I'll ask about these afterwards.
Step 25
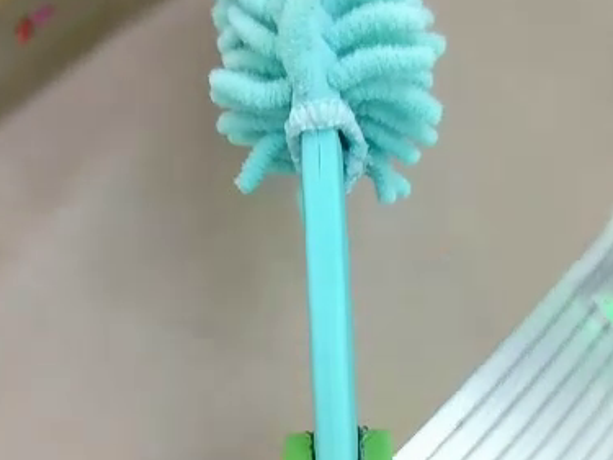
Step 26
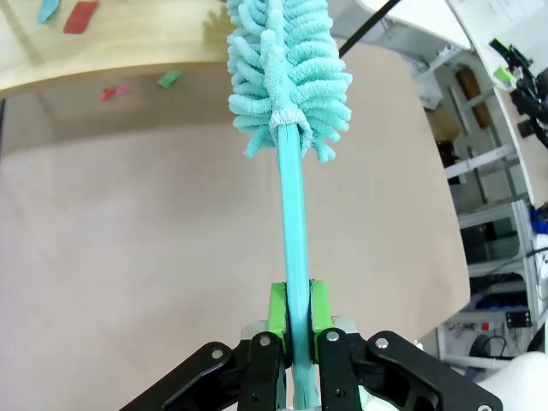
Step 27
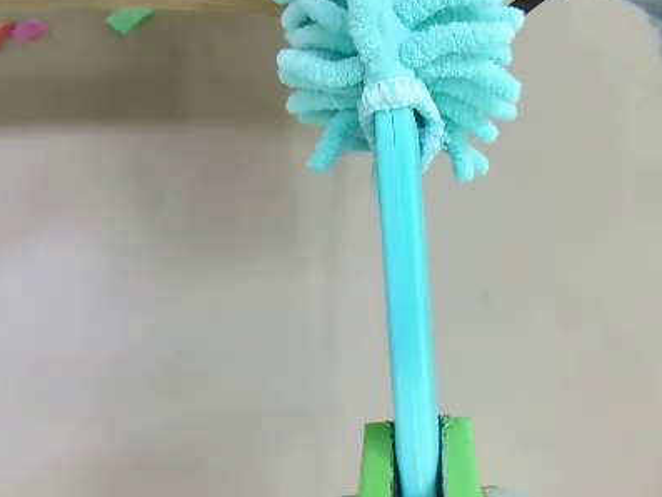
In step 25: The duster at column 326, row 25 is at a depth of 13.5 cm.
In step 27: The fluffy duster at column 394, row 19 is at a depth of 12.9 cm.
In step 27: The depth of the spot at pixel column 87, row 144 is 33.6 cm.
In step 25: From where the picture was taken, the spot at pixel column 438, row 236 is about 48.9 cm away.
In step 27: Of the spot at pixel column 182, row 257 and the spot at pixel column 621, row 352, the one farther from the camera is the spot at pixel column 621, row 352.
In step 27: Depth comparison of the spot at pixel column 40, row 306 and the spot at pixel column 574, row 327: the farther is the spot at pixel column 574, row 327.
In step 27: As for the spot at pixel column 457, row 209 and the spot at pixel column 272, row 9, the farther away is the spot at pixel column 457, row 209.
